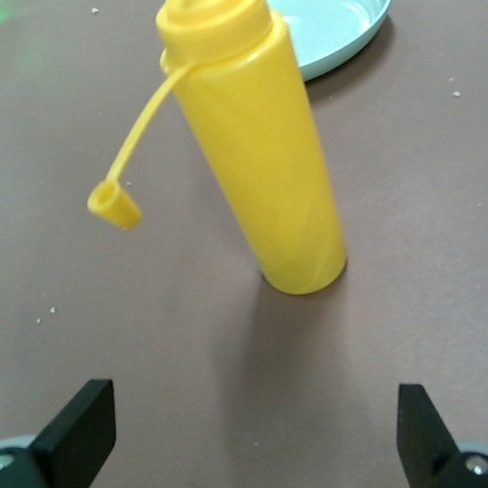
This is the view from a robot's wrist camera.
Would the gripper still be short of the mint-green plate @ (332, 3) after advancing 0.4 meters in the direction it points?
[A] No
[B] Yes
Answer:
[A] No
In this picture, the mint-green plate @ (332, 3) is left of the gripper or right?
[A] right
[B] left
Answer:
[A] right
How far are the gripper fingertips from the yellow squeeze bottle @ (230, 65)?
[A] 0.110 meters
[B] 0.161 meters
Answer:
[A] 0.110 meters
